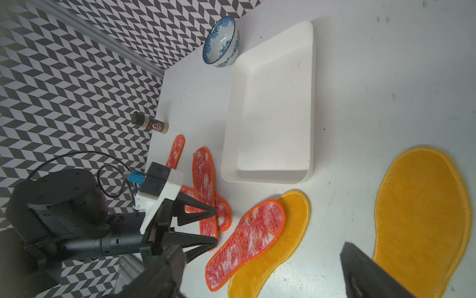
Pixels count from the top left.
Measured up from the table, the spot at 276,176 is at 0 cm.
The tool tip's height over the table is 19 cm.
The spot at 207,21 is 3 cm above the table.
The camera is 27 cm above the table.
